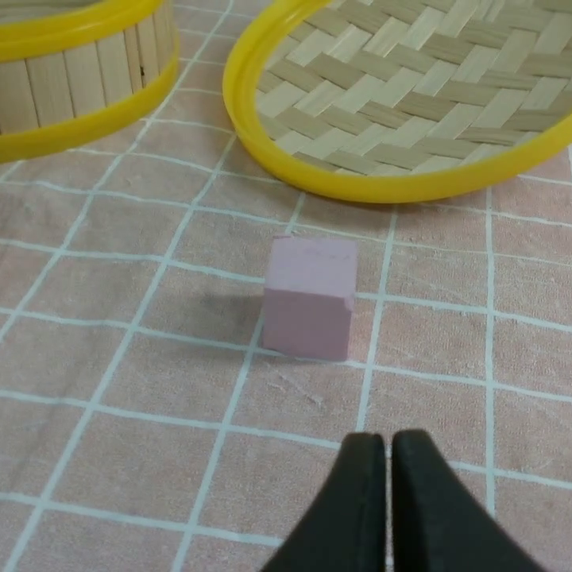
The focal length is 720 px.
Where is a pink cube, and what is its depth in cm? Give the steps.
Location: (311, 267)
Endpoints: (303, 357), (314, 238)
Apparent size = sqrt((314 - 303)**2 + (357 - 238)**2) = 120 px
Real size ~ 4.8 cm
Distance from the camera = focal length * real size / apparent size = 720 * 4.8 / 120 = 28.8 cm
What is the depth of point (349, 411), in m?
0.272
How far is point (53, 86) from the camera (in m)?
0.362
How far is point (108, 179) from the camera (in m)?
0.363
